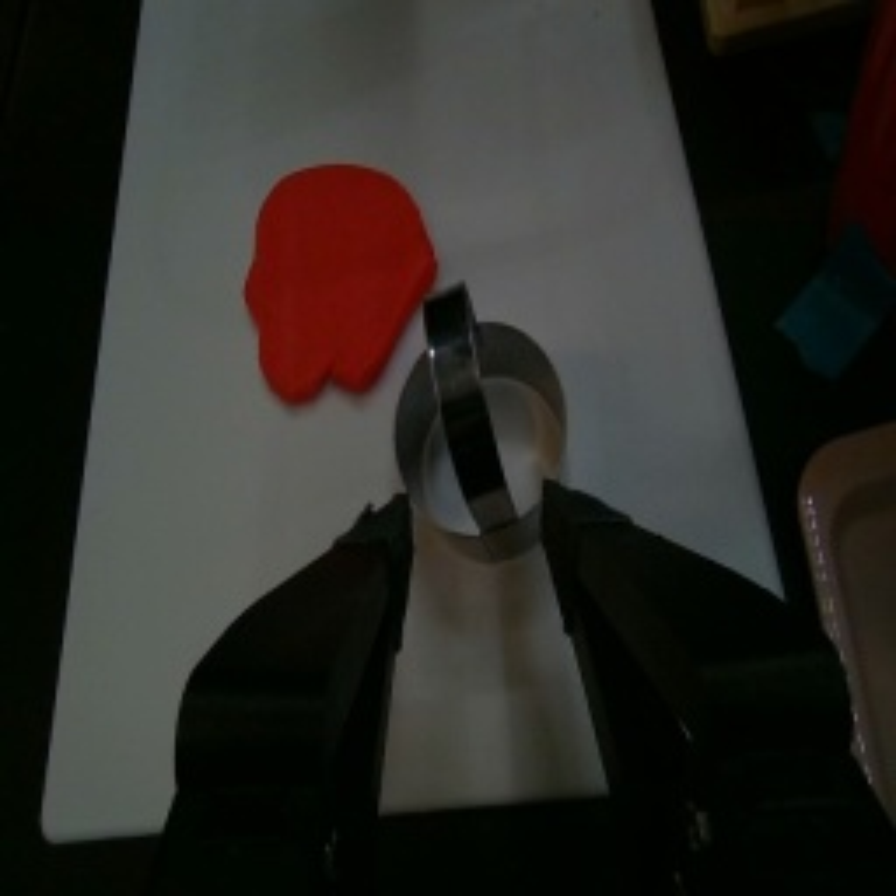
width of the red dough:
3.3 in.
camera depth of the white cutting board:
8.6 in.
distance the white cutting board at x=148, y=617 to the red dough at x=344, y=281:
5.1 in.
